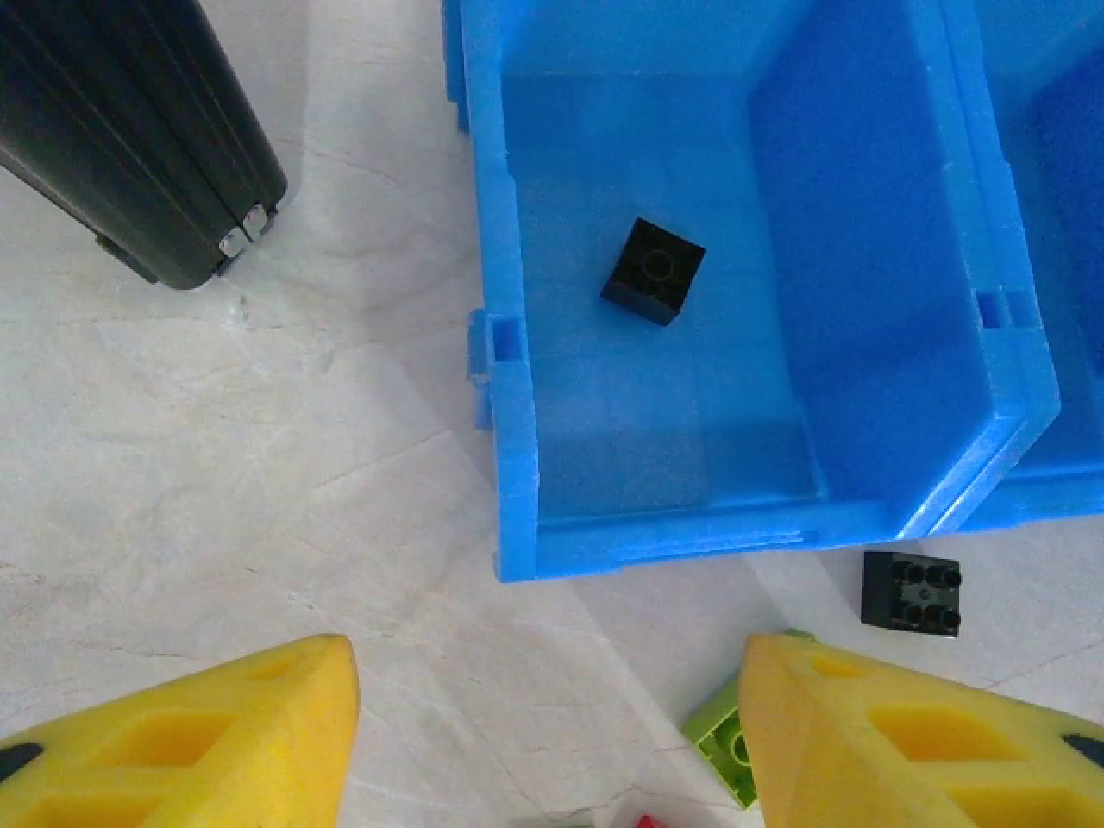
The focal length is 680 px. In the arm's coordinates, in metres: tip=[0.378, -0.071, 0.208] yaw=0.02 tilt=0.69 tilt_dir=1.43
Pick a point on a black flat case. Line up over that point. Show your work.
Black flat case: at (138, 138)
Where the gripper would land: (483, 605)
Offset right in the picture ≈ -0.103 m
Offset up in the picture ≈ 0.132 m
Picture right, in the arm's axes = (cos(yaw), sin(yaw)) = (cos(0.02), sin(0.02)) = (1.000, 0.020)
Picture up, in the arm's axes = (-sin(yaw), cos(yaw)) = (-0.020, 1.000)
Move = offset right * picture right + offset up * picture up = -0.103 * (1.000, 0.020) + 0.132 * (-0.020, 1.000) = (-0.106, 0.130) m
New position = tip + move = (0.378, -0.071) + (-0.106, 0.130) = (0.272, 0.059) m
Distance to move = sqrt((-0.106)^2 + 0.130^2) = 0.168 m
Lined up before the move (within 0.02 m)? 0.168 >= 0.02, so no
